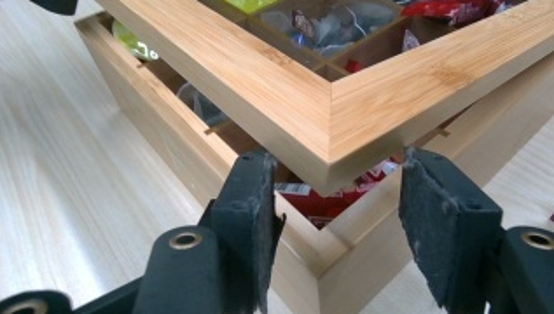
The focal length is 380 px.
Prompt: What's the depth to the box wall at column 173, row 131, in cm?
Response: Estimated at 17.6cm.

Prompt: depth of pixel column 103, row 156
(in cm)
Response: 27.0cm from the camera.

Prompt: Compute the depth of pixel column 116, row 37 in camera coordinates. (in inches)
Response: That's 9.1in.

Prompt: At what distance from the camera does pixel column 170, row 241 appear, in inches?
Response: It's roughly 2.6in from the lens.

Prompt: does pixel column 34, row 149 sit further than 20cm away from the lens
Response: Yes.

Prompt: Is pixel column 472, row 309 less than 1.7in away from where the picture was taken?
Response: No.

